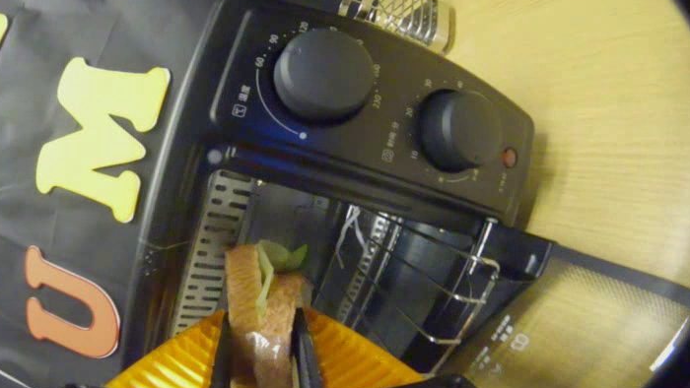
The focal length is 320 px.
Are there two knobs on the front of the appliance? Yes, it has two knobs.
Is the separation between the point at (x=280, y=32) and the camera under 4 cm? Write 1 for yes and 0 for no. 0
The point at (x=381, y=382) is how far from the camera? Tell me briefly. 8.1 cm or so.
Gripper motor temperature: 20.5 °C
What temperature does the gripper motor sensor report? 20.5 °C
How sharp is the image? Somewhat blurry and soft
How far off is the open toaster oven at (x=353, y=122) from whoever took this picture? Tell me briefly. Maybe 11.1 cm.
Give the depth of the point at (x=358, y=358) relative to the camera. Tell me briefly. 9.5 cm, roughly.
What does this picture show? A gripper with orange fingers holds a piece of bread or a sandwich with something green in it at the open door of a black toaster oven.
